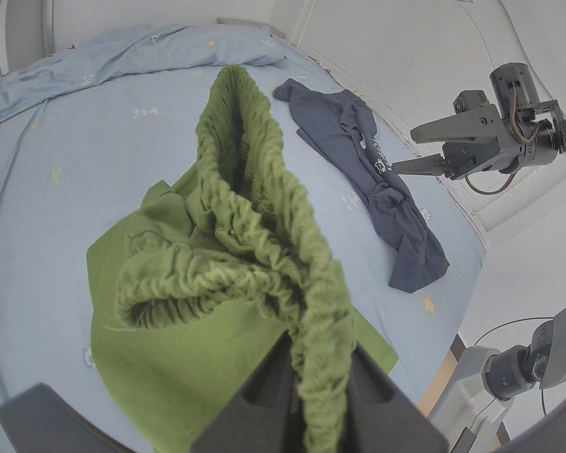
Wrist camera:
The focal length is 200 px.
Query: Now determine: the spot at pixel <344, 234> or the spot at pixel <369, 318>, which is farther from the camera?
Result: spot at pixel <344, 234>
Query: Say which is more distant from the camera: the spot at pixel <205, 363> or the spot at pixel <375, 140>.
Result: spot at pixel <375, 140>
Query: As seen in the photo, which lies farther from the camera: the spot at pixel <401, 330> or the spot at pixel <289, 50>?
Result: spot at pixel <289, 50>
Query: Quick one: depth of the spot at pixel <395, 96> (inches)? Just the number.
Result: 23.2
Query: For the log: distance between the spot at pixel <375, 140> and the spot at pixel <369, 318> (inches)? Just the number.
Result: 19.0
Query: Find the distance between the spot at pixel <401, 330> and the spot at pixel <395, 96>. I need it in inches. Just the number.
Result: 30.4
